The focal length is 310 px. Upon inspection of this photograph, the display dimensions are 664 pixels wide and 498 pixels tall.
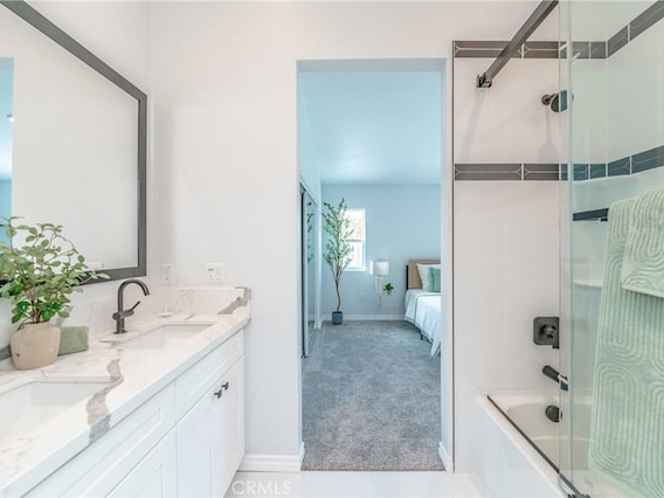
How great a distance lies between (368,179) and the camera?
17.8 ft

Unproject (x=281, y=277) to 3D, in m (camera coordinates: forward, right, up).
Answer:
(1.79, -0.28, -0.16)

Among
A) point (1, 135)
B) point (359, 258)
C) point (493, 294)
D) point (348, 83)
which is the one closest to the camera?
point (1, 135)

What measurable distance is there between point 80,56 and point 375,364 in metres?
3.28

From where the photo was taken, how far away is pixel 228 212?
1.81 m

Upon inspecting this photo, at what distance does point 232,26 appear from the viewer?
1804mm

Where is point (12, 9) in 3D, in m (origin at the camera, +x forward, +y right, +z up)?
(1.11, -1.07, 0.80)

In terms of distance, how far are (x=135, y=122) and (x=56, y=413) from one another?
1.39 metres

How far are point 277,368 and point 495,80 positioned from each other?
2018mm

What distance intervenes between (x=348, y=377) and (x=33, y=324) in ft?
8.18

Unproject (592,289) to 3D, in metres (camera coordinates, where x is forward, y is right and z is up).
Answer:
(1.04, 0.91, -0.14)

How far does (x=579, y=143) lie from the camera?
46.5 inches

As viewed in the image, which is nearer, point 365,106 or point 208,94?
point 208,94

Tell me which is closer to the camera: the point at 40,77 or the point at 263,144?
the point at 40,77

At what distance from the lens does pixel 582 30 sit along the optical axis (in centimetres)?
120

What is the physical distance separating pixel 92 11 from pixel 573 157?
2.16m

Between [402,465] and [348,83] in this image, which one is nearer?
[402,465]

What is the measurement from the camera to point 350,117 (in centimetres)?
324

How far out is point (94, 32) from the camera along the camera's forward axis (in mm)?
1483

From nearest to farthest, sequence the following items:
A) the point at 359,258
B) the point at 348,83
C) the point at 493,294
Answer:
1. the point at 493,294
2. the point at 348,83
3. the point at 359,258

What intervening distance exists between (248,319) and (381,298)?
4.17m

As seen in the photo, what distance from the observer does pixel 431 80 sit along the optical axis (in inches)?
100

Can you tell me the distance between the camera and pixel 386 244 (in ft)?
18.9
